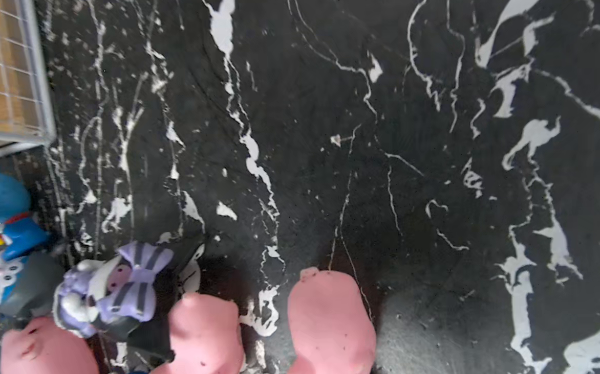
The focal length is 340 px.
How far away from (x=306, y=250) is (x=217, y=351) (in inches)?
2.08

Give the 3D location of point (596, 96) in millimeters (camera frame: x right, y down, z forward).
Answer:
(107, -30, 115)

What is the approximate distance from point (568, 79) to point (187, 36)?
160 mm

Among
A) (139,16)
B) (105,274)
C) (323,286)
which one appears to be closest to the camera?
(323,286)

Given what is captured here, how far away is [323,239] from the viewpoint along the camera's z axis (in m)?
0.148

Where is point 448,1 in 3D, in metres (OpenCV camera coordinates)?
(0.058, -0.066, 0.133)

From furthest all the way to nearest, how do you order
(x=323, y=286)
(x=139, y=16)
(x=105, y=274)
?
1. (x=139, y=16)
2. (x=105, y=274)
3. (x=323, y=286)

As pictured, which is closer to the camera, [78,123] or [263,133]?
[263,133]

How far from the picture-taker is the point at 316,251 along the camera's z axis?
5.88 inches

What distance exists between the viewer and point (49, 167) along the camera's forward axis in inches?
7.80

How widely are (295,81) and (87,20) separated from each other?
0.372ft

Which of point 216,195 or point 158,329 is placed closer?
point 158,329

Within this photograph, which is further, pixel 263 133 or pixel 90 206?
pixel 90 206

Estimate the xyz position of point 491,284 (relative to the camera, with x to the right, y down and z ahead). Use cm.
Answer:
(7.6, 3.6, 12.5)

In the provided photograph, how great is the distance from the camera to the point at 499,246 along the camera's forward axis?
125mm

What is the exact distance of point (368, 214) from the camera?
0.142 meters

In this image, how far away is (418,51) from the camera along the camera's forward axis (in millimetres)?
136

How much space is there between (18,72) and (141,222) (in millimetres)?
88

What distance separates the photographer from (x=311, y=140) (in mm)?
151

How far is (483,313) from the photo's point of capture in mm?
126

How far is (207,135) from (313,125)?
0.051m

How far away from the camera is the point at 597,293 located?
113 millimetres

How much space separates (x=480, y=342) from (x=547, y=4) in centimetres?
12.1
